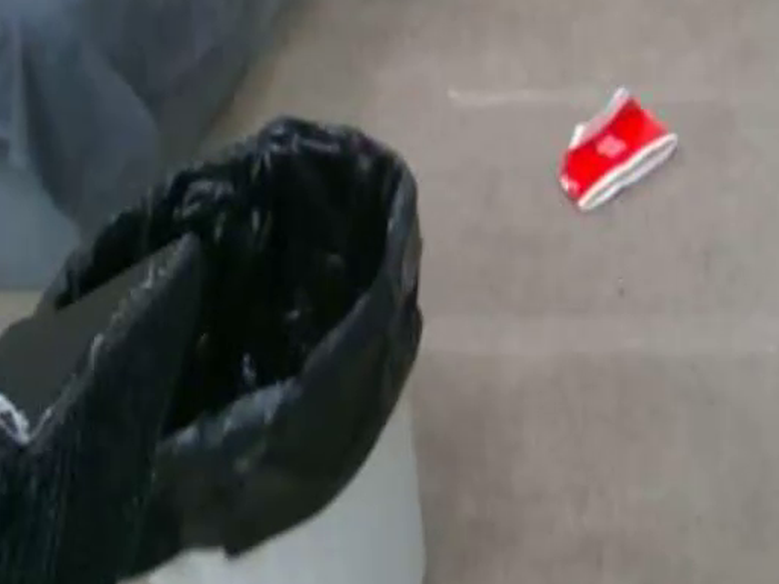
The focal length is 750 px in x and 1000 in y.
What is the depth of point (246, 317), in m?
0.61
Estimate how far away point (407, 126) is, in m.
1.09
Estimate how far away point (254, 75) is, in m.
1.29
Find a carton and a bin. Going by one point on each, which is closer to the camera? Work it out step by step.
Carton: pixel (615, 149), depth ≈ 92.4 cm
Bin: pixel (301, 580), depth ≈ 45.2 cm
Comparison: 45.2 < 92.4
Answer: bin
